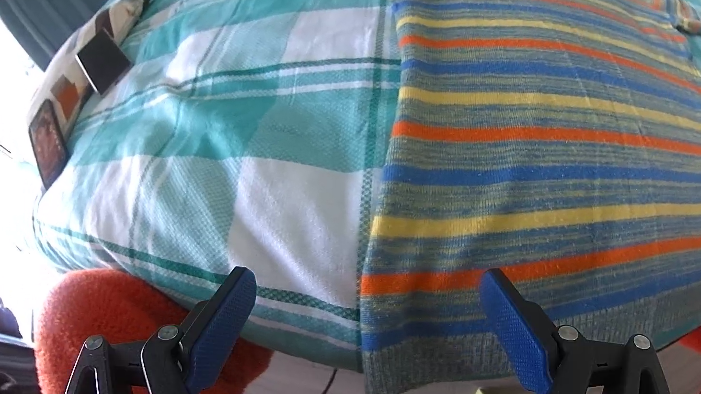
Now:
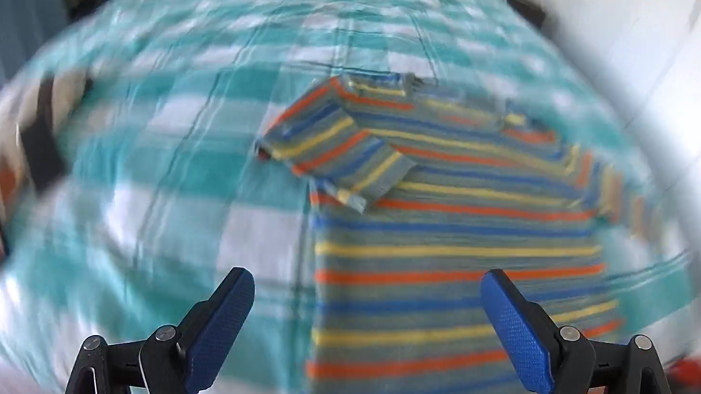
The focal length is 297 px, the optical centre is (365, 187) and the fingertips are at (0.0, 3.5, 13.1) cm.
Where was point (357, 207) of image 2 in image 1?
out of view
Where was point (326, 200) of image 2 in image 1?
out of view
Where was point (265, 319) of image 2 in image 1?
[339, 91]
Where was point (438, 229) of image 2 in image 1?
[530, 10]
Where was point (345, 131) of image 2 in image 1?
out of view
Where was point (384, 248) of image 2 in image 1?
[474, 20]
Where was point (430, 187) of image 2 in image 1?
out of view
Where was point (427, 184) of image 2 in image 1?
out of view
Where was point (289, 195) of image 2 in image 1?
out of view
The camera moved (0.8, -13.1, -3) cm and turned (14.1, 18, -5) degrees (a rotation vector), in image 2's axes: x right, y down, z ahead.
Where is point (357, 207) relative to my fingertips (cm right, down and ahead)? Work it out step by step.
In image 1: out of view, so can't triangulate
Depth by eye ≈ 29.6 cm
Right of the camera = (x − centre x) × depth / focal length = (357 − 365) × 29.6 / 297 = -0.8 cm
Down from the camera = (y − centre y) × depth / focal length = (207 − 187) × 29.6 / 297 = 2.0 cm
From the fingertips = (right, down, depth) − fingertips = (-0.8, 2.0, 29.6) − (0.0, 3.5, 13.1) = (-0.8, -1.5, 16.5) cm
Would closing now pinch that exact spot? no
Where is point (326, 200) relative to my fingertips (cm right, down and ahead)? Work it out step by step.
In image 1: out of view, so can't triangulate
Depth by eye ≈ 29.5 cm
Right of the camera = (x − centre x) × depth / focal length = (326 − 365) × 29.5 / 297 = -3.9 cm
Down from the camera = (y − centre y) × depth / focal length = (200 − 187) × 29.5 / 297 = 1.3 cm
From the fingertips = (right, down, depth) − fingertips = (-3.9, 1.3, 29.5) − (0.0, 3.5, 13.1) = (-3.9, -2.2, 16.4) cm
Would closing now pinch that exact spot? no
